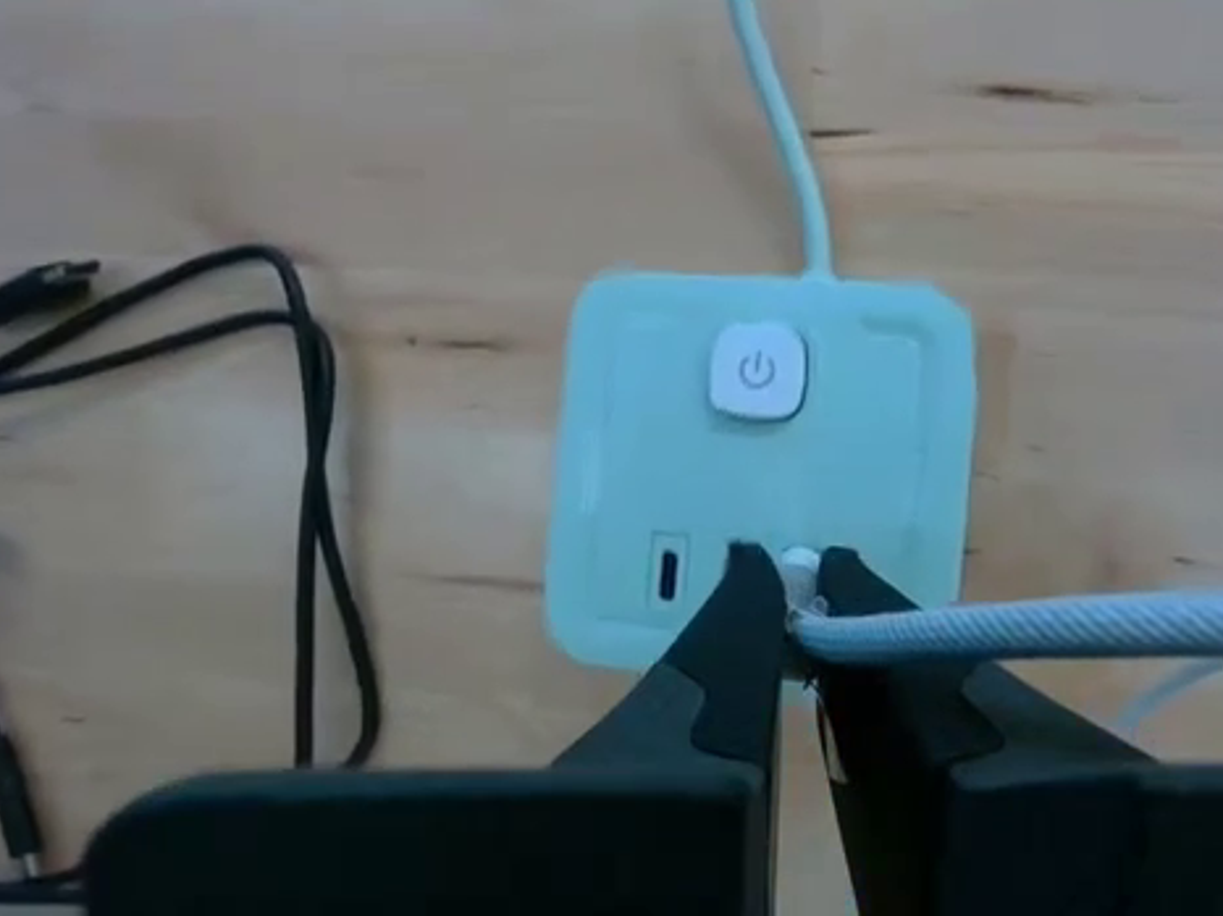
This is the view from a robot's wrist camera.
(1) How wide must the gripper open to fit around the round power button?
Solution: 1.5cm
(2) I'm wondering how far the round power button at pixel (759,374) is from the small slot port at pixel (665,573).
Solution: 3.5cm
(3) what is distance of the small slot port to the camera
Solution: 13.8cm
